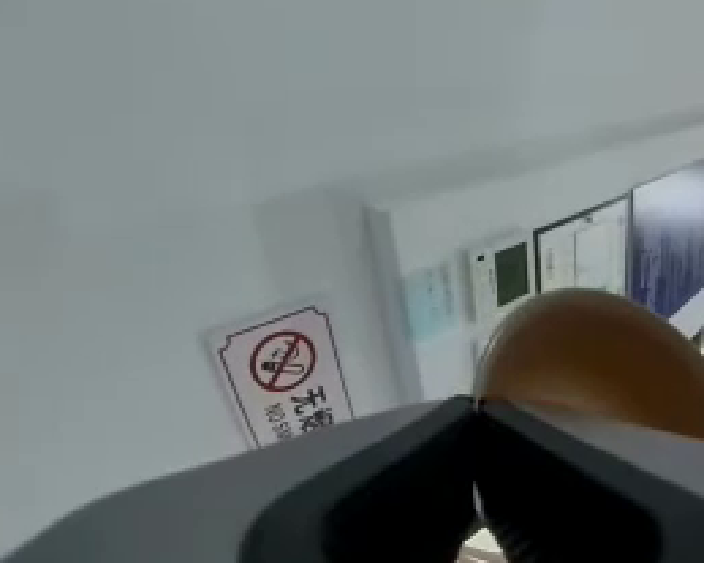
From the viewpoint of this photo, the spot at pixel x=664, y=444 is 2.7 in away.
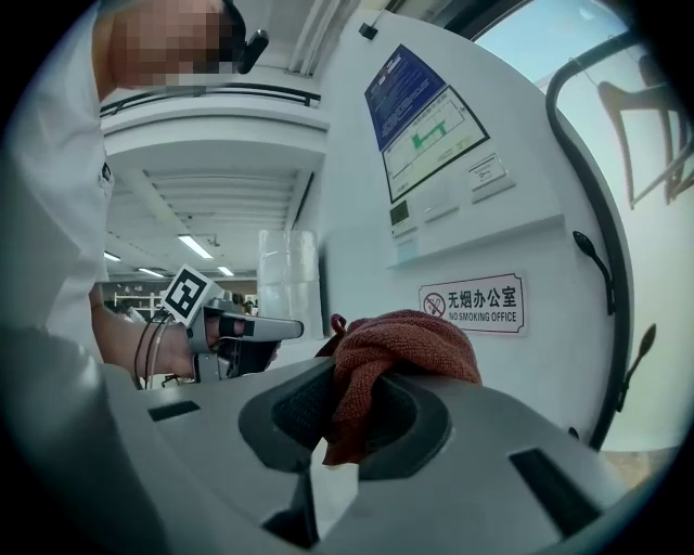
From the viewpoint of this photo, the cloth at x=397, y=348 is 3.1 in away.
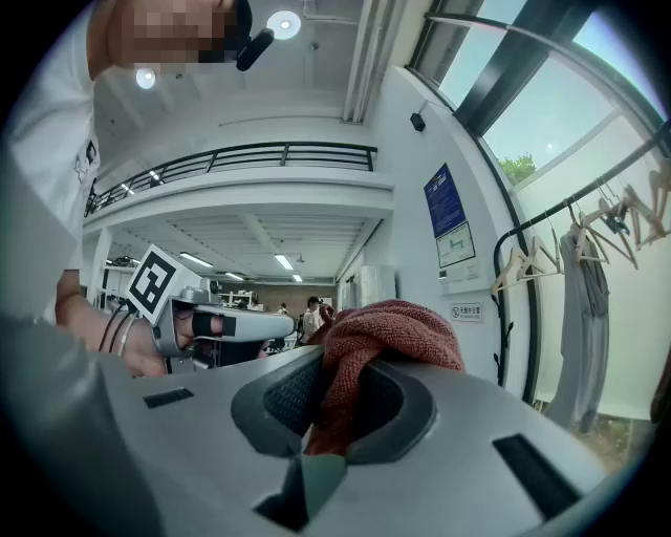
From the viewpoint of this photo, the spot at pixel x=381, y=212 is 72.9 in away.
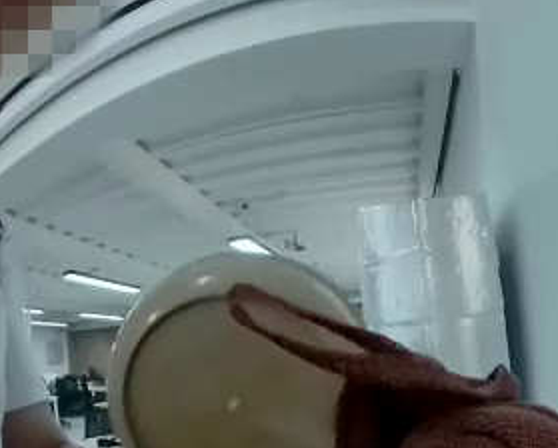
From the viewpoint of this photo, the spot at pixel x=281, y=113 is 76.0 in away.
